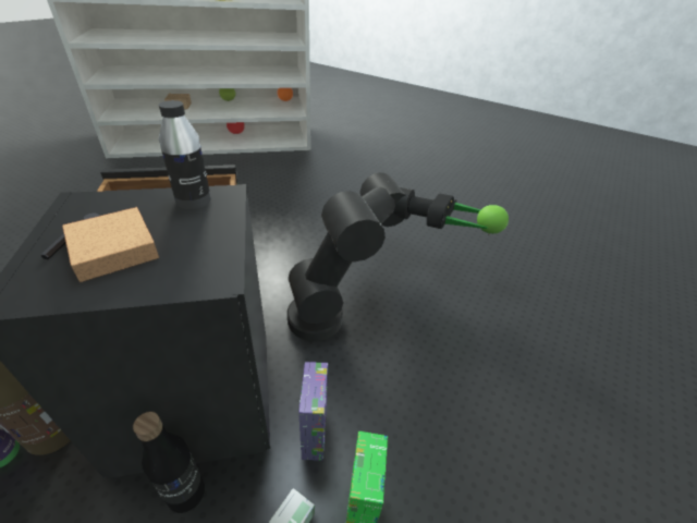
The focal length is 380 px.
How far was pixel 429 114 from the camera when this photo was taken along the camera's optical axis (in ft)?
7.052

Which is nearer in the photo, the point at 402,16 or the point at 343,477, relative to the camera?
the point at 343,477

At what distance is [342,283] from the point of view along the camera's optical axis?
1.040m

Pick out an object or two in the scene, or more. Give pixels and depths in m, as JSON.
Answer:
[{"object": "box", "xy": [313, 411], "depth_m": 0.579}, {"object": "bottle", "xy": [183, 157], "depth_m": 0.520}]

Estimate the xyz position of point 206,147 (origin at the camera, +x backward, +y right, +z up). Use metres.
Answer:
(-1.624, -0.606, 0.485)

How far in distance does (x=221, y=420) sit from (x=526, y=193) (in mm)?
1372

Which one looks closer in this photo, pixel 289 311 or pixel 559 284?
pixel 289 311

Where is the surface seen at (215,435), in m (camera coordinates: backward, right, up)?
(-0.619, -0.217, -0.283)

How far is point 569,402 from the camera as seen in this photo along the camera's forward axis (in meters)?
0.798

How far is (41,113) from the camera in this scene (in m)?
1.856

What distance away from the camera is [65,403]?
1.634 ft

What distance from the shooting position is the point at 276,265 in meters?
1.084

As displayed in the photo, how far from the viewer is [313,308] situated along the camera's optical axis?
0.823 meters

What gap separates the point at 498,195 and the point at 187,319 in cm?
131.9

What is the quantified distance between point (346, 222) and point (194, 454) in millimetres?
483

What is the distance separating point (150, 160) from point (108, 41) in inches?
16.42

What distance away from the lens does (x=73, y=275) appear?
0.450 metres

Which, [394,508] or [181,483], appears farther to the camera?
[394,508]
